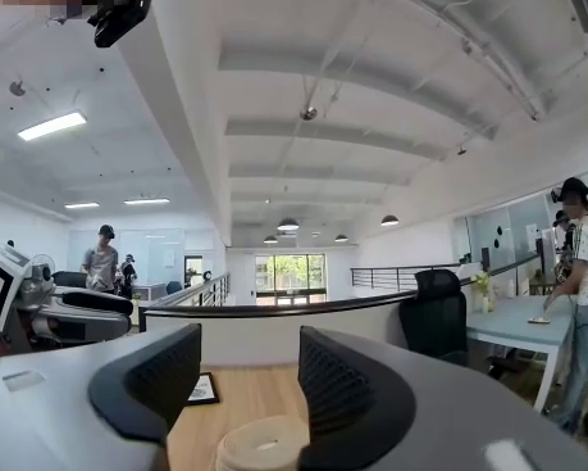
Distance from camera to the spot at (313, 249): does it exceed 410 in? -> No.
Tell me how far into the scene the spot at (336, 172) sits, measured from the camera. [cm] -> 506.6 cm.
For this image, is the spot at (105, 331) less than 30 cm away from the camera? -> Yes.
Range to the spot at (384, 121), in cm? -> 335.4 cm.
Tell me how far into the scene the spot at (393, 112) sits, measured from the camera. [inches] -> 121.8 in.
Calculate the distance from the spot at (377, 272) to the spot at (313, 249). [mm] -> 2234 mm.
